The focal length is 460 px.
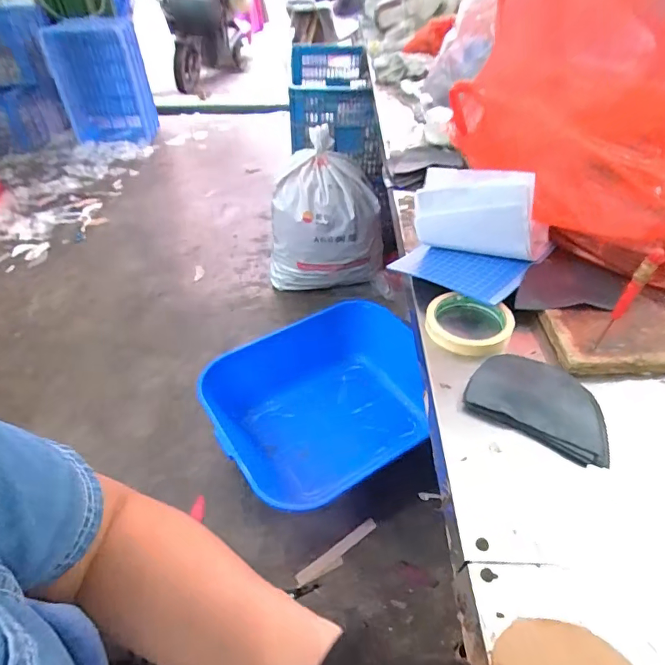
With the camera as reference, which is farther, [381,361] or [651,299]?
[381,361]

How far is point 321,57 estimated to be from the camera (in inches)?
76.16

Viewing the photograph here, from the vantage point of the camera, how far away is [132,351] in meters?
1.504

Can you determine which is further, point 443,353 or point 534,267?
point 534,267

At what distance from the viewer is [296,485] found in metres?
1.165

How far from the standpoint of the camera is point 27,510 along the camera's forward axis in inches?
8.42

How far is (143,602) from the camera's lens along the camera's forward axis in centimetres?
25.2

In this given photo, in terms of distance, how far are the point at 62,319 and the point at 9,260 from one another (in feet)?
1.655

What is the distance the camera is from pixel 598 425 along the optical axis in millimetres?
407

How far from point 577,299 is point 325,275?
1219 millimetres

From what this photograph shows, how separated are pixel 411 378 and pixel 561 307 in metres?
0.903

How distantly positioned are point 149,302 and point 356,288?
0.748m

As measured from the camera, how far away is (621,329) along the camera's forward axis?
1.561 ft

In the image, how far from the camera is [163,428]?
54.19 inches

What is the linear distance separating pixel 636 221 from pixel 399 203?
353 mm

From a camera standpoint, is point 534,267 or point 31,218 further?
point 31,218

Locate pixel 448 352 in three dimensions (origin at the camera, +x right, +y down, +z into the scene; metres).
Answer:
(0.124, 0.022, 0.495)

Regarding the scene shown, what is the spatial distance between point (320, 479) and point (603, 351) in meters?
0.863

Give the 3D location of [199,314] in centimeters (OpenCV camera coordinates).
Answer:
(-48.5, -6.2, 167.4)

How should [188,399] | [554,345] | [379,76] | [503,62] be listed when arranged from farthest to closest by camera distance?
[188,399] > [379,76] > [503,62] > [554,345]

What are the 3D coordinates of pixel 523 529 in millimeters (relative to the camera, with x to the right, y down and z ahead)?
(149, 155, 355)

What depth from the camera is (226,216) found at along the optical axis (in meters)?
2.462

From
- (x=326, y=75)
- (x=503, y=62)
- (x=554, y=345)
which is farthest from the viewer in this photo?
(x=326, y=75)
